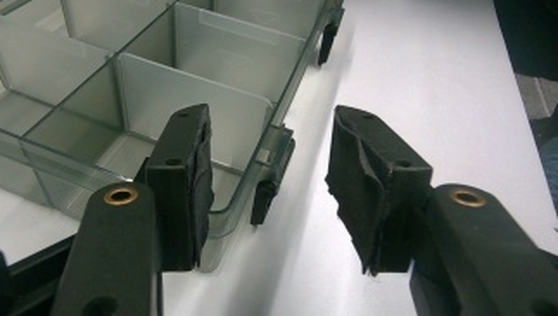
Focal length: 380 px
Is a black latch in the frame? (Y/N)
Y
